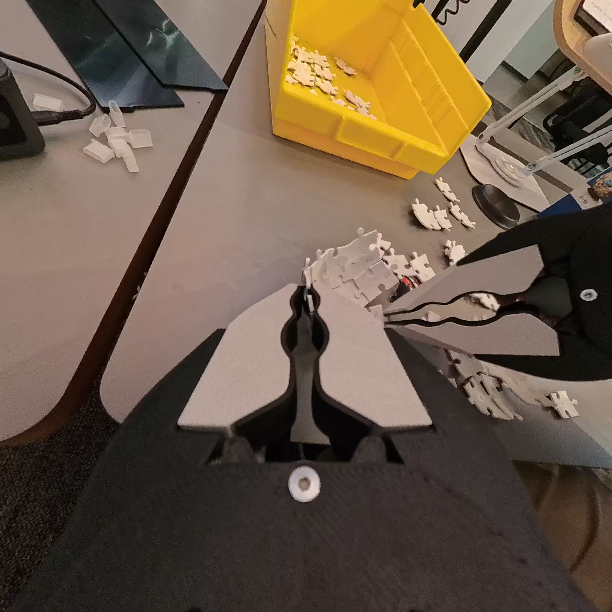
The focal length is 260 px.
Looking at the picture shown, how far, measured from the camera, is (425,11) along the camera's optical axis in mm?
350

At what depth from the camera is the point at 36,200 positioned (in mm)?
166

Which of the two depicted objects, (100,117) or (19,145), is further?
(100,117)

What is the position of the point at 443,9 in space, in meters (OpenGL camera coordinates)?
(0.755, 1.629, -1.412)

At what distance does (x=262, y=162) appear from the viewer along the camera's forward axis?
9.75 inches

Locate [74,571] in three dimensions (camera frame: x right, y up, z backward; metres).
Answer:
(-0.035, -0.041, -0.039)

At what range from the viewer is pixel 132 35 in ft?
0.878

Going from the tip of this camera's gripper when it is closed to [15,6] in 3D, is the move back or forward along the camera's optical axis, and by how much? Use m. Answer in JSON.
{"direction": "forward", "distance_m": 0.085}

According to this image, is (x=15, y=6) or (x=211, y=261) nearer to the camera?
(x=211, y=261)

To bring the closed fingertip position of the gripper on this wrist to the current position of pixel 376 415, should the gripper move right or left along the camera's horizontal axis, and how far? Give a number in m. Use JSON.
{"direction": "right", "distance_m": 0.018}

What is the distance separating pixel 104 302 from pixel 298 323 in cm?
12.2

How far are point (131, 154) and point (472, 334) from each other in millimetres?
283

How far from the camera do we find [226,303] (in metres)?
0.173

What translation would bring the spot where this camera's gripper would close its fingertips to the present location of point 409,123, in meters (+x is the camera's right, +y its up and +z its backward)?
(0.141, 0.238, -0.206)

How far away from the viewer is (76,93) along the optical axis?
0.702ft

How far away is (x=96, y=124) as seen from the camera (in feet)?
0.654

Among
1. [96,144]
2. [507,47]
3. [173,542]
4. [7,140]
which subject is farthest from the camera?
[507,47]

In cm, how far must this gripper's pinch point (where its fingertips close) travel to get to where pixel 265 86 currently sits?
30.6

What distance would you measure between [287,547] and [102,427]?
83.3cm

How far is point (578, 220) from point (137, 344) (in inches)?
9.63

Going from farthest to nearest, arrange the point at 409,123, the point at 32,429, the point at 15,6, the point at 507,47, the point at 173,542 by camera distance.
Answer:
1. the point at 507,47
2. the point at 409,123
3. the point at 15,6
4. the point at 32,429
5. the point at 173,542

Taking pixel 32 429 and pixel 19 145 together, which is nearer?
pixel 32 429

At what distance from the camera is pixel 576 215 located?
0.134 metres

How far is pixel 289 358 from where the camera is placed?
8.2 cm

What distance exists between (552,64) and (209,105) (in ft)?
22.459

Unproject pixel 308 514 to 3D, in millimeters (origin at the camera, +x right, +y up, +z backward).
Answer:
(0, -37, -45)

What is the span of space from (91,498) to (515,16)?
16.660 feet
